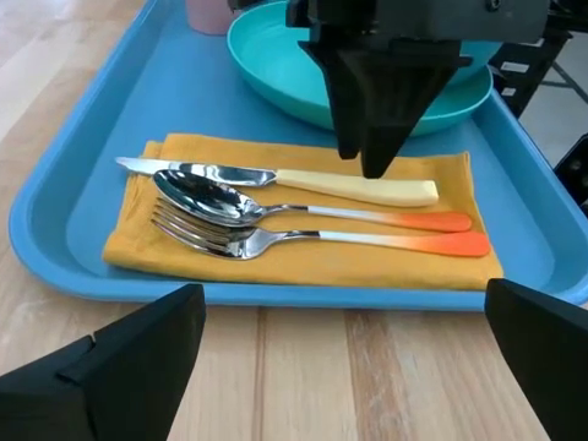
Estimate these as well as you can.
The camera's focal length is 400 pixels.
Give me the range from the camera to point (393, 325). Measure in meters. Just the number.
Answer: 0.221
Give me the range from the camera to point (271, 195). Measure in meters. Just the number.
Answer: 0.268
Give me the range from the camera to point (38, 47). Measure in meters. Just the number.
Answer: 0.398
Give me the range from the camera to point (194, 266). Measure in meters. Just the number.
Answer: 0.220
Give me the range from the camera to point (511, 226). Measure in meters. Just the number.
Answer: 0.284
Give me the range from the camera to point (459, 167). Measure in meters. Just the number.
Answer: 0.288
